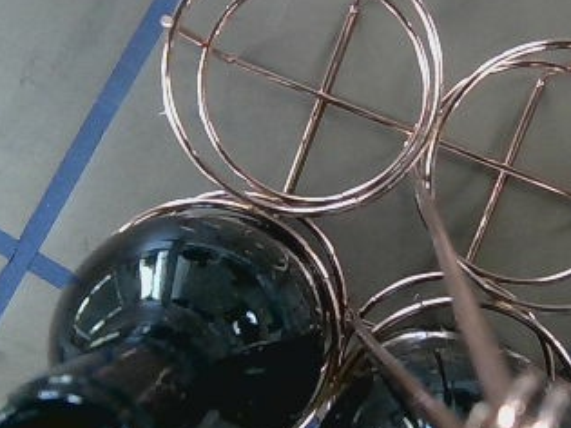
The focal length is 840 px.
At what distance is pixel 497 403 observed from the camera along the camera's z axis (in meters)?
0.133

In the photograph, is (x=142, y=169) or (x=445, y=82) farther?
(x=142, y=169)

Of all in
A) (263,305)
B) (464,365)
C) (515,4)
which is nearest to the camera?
(464,365)

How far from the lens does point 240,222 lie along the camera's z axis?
24.2 cm

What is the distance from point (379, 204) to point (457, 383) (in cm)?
19.8

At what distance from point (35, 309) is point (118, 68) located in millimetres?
116

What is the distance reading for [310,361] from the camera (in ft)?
0.755

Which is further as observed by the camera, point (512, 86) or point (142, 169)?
point (142, 169)

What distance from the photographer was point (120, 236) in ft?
0.782

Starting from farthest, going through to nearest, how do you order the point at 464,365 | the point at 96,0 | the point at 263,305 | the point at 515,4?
1. the point at 96,0
2. the point at 515,4
3. the point at 263,305
4. the point at 464,365

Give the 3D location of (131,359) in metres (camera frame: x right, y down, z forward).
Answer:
(-0.028, 0.027, 0.161)

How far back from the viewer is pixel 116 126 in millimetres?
387

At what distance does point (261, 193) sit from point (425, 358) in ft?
0.625

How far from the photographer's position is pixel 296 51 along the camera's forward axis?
373 mm

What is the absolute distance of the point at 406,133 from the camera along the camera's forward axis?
1.212 feet

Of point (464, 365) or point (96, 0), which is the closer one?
point (464, 365)

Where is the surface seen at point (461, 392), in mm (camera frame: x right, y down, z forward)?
(38, 39, 179)

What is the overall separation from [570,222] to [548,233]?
0.036 feet

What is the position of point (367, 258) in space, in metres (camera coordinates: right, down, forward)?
(0.037, 0.020, 0.378)

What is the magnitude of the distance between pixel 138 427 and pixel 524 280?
0.263m

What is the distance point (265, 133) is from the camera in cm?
37.8

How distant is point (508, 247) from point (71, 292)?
0.679 feet

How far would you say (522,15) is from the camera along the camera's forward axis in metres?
0.359
